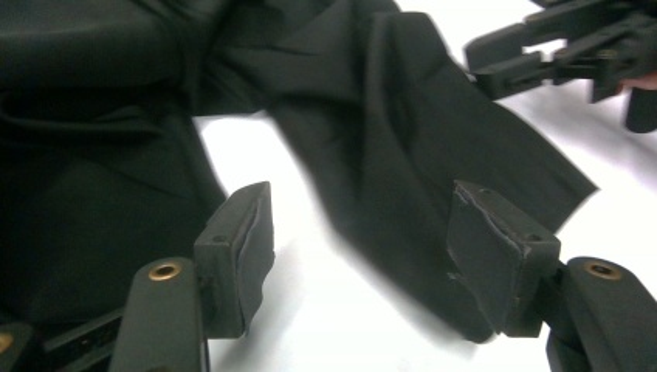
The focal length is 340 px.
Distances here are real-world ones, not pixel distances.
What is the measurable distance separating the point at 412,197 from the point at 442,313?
52 mm

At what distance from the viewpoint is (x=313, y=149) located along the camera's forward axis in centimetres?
16.5

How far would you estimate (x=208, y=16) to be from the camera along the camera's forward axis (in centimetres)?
14.7

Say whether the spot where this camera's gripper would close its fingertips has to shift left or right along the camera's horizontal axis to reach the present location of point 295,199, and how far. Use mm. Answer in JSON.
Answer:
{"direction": "left", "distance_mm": 25}

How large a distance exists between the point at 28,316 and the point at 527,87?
0.840 feet

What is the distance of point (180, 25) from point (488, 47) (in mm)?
206

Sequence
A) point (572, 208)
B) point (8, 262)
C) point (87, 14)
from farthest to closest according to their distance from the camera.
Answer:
point (572, 208), point (87, 14), point (8, 262)

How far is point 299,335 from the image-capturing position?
0.122 metres

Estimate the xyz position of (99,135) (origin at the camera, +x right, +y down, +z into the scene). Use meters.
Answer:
(-0.077, -0.017, 0.112)

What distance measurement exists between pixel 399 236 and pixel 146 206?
0.325ft

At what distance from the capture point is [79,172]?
4.34 inches

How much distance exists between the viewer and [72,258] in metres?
0.106

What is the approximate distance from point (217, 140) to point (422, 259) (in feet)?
0.347

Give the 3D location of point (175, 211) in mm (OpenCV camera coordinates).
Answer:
(-56, 9, 123)

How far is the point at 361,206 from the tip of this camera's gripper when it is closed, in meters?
0.041

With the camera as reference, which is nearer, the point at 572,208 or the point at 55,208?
the point at 55,208

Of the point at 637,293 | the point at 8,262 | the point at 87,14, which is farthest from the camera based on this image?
the point at 87,14

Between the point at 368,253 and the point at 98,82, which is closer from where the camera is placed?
the point at 98,82

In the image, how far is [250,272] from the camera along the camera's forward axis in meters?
0.079

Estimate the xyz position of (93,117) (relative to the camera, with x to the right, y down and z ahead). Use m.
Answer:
(-0.081, -0.024, 0.115)

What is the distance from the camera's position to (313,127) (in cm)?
17.0

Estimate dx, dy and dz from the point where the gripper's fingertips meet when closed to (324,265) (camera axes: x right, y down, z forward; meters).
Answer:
(-0.011, 0.025, 0.026)

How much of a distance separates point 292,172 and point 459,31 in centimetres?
22.2

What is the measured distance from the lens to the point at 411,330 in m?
0.135

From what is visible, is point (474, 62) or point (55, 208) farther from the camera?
point (474, 62)

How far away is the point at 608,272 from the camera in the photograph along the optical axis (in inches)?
2.52

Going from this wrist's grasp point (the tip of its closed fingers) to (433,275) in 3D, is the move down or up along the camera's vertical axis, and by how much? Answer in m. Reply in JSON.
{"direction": "down", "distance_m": 0.028}
